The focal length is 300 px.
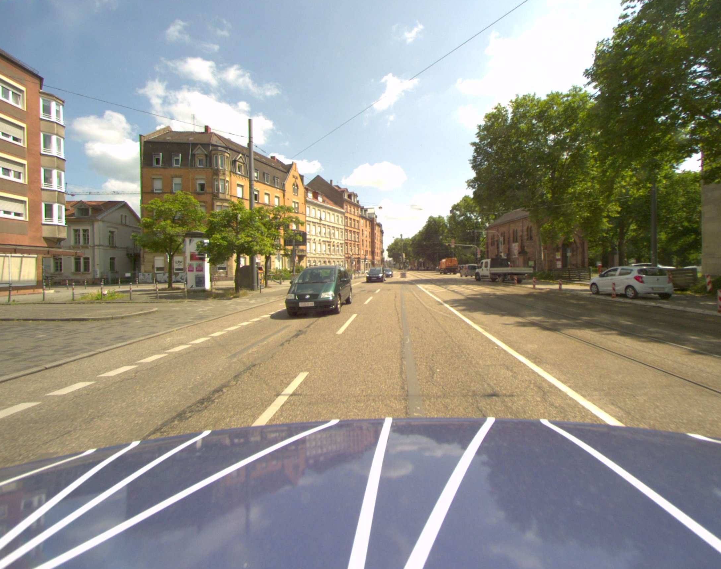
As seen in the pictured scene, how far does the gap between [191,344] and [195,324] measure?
3.34 meters

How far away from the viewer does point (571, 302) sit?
12.3 meters

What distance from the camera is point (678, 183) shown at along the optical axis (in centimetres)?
3875

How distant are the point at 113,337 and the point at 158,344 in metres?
2.07

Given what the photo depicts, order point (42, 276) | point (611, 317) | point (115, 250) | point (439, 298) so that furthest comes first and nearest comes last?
point (115, 250) → point (42, 276) → point (439, 298) → point (611, 317)

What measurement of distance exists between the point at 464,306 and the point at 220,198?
38.5m

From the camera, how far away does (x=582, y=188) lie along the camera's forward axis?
30.1m

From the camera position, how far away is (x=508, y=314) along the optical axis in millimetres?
10015

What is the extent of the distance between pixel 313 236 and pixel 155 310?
46350 mm

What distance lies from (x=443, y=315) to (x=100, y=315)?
42.7 ft

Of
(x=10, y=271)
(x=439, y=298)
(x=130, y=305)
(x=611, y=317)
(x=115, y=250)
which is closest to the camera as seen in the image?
(x=611, y=317)

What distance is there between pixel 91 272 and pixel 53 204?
762 inches

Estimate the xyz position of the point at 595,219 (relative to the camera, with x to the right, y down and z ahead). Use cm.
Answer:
(2542, -699, 2974)

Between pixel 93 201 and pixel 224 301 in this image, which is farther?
pixel 93 201

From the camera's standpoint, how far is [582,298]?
13594 millimetres

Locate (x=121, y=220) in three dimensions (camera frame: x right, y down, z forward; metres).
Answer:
(-32.54, -9.05, 44.91)

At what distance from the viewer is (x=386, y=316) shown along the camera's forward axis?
10777mm

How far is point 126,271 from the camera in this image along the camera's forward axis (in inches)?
1815

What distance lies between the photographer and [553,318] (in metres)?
8.91

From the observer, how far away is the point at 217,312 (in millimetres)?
13768

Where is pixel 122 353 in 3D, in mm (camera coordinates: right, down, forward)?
(-5343, 1539, 7601)

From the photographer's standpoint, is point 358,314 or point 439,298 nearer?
point 358,314

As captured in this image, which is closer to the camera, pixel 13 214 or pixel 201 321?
pixel 201 321
